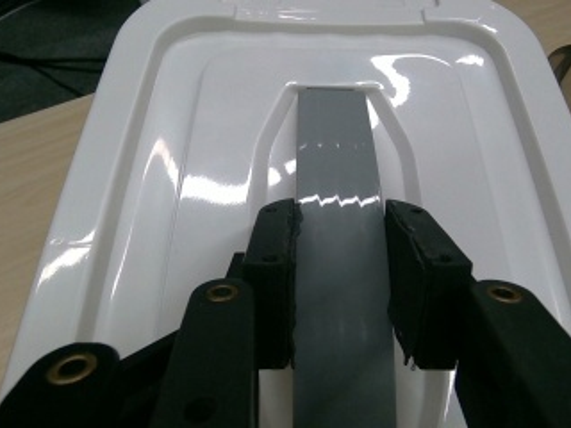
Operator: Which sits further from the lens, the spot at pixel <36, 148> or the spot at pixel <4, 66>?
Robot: The spot at pixel <4, 66>.
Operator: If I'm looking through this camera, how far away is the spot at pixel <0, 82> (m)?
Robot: Roughly 1.40 metres.
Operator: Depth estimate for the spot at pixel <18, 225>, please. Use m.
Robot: Roughly 0.33 metres.
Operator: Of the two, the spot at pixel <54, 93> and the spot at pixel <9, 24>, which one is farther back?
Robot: The spot at pixel <9, 24>.
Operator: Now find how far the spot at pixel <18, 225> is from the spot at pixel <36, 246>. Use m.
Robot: Roughly 0.03 metres.
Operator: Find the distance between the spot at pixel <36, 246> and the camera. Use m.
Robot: Roughly 0.32 metres.
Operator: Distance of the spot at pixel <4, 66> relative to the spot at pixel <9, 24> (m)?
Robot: Roughly 0.27 metres.
